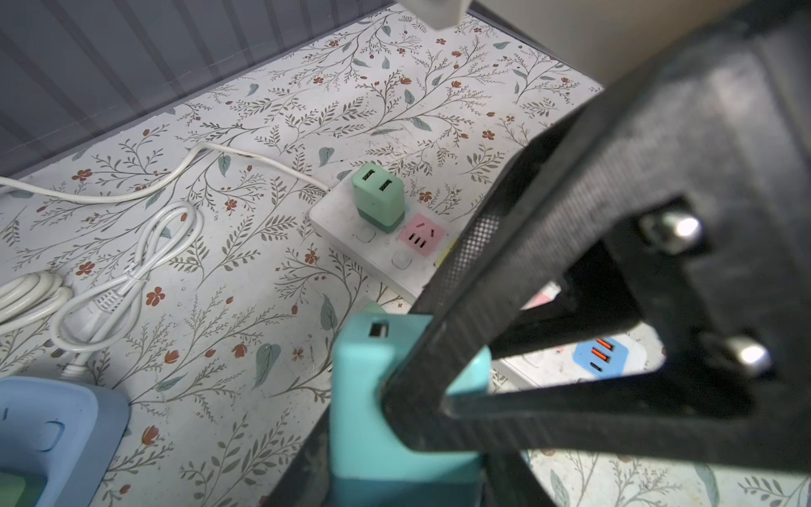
1. From the camera's view, is the claim 'the teal cube plug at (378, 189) is not right of the round blue socket block at (69, 442)' mistaken? Return JSON.
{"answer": "yes"}
2. In a per-half count of items, which half's total, left or right, does the round blue socket block at (69, 442) not add to? Return JSON.
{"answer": "right"}
